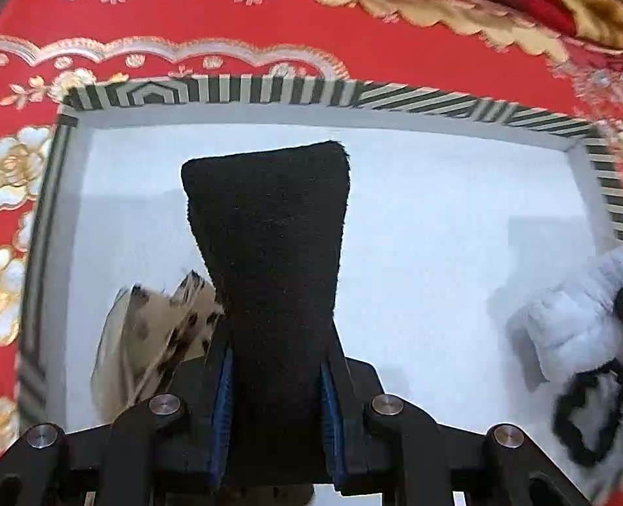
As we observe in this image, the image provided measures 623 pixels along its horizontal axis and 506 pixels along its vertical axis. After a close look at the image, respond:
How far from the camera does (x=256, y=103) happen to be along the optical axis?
194 mm

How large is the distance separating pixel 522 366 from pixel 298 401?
153 mm

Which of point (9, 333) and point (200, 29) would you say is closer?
point (9, 333)

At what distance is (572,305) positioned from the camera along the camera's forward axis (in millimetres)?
165

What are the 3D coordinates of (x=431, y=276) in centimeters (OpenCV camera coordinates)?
(6.1, 1.2, 19.9)

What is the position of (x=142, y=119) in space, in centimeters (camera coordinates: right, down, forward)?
(-8.7, -6.9, 18.9)

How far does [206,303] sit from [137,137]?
0.101 m

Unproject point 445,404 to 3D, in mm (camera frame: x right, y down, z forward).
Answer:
(66, 73, 180)

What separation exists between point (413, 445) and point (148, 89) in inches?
7.19

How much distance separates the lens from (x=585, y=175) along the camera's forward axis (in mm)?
238

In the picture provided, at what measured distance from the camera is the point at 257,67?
0.749 feet

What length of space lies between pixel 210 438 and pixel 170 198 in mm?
140

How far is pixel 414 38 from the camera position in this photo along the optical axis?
0.265 meters

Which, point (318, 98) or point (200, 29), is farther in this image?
point (200, 29)

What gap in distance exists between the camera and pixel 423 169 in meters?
0.218

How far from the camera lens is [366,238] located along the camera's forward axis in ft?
0.651

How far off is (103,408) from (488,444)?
12.5cm

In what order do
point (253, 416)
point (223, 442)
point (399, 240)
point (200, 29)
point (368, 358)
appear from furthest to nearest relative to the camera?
1. point (200, 29)
2. point (399, 240)
3. point (368, 358)
4. point (253, 416)
5. point (223, 442)

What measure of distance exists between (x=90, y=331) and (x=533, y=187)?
0.873 feet

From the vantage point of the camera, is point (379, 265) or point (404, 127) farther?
point (404, 127)

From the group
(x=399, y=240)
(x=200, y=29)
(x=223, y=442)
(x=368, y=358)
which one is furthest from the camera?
(x=200, y=29)

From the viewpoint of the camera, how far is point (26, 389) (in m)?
0.119

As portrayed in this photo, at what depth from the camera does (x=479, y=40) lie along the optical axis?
28.2 cm
